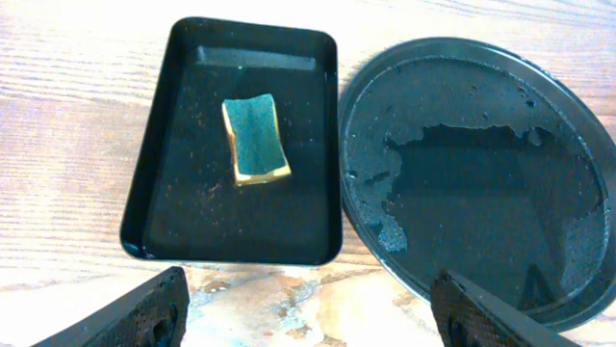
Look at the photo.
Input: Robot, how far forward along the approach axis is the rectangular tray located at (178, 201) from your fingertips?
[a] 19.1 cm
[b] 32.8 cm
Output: a
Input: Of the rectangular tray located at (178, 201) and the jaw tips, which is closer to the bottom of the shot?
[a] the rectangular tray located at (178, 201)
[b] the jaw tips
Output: b
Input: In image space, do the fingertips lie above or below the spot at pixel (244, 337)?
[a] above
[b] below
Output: a
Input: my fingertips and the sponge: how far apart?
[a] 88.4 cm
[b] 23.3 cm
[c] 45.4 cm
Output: b
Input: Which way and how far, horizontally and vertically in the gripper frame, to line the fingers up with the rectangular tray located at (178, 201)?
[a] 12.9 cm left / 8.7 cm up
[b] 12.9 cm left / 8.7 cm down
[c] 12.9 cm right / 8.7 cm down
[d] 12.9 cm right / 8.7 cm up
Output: b
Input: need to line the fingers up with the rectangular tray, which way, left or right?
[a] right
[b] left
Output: b
